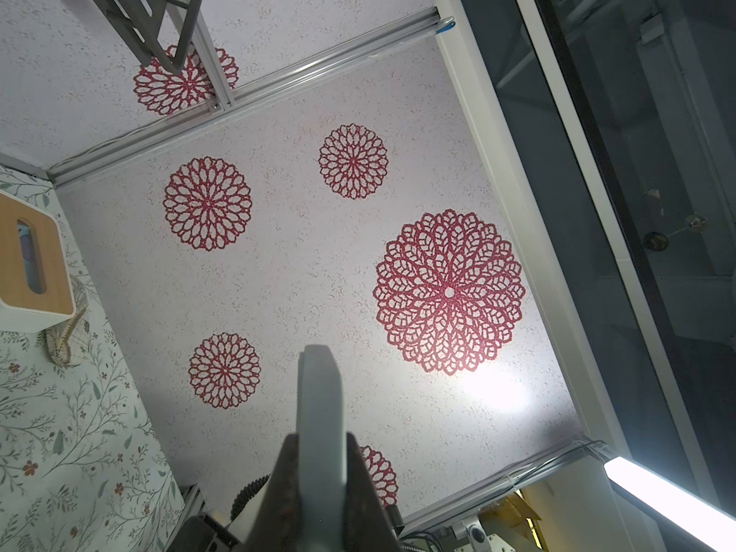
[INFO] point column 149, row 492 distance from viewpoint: 53.0 centimetres
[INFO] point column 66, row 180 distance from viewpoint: 60.0 centimetres
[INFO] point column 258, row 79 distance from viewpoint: 67.0 centimetres
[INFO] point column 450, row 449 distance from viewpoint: 82.9 centimetres
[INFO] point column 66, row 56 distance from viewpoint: 40.0 centimetres
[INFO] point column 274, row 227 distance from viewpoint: 72.2 centimetres
